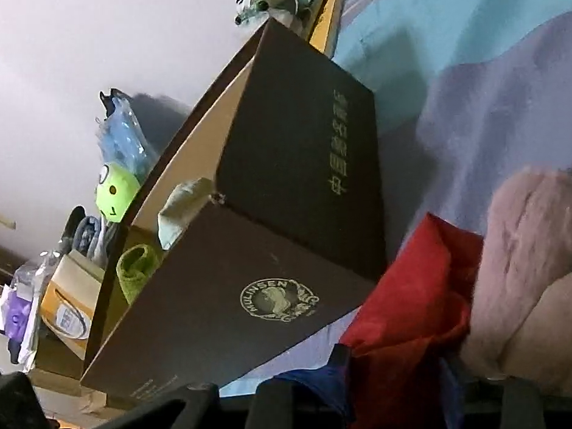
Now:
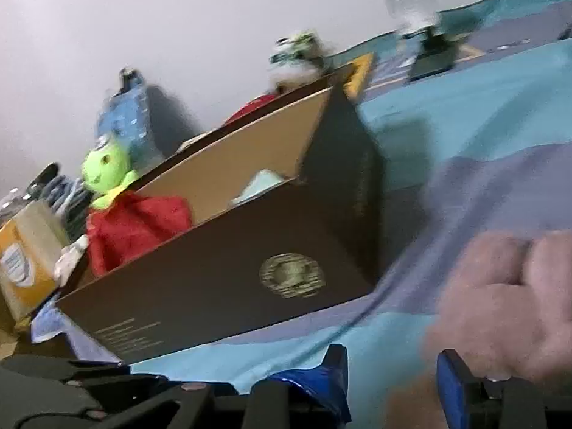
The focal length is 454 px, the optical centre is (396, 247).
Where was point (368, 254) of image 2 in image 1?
[370, 238]
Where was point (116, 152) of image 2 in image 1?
[120, 178]
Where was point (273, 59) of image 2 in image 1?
[237, 21]
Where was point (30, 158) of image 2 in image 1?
[59, 208]
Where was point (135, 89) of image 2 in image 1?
[119, 107]
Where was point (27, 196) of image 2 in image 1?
[57, 254]
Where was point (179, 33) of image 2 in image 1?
[137, 36]
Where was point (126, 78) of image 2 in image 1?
[107, 99]
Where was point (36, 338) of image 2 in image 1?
hidden
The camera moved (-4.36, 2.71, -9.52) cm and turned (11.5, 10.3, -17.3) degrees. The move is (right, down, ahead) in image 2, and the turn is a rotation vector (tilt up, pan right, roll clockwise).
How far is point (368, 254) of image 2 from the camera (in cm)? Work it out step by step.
Match in image 1: (370, 238)
Lens distortion: small
With the camera's turn undone = (370, 238) rotated by (-11.5, -10.3, 17.3) degrees = (276, 309)
Disparity in x = 276 − 368 = -92 px
Pixels from centre = 276 − 396 = -120 px
Depth = (focal length × move right − pixels from centre × move ahead) ÷ disparity = (454 × (-4.36) − (-120) × (-9.52)) ÷ (-92) = (-1979.44 − 1142.4) ÷ (-92) = -3121.84 ÷ (-92) = 33.9 cm
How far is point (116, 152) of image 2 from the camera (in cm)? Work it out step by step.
Match in image 1: (120, 178)
Lens distortion: too large to triangulate
Depth ≈ 72.1 cm
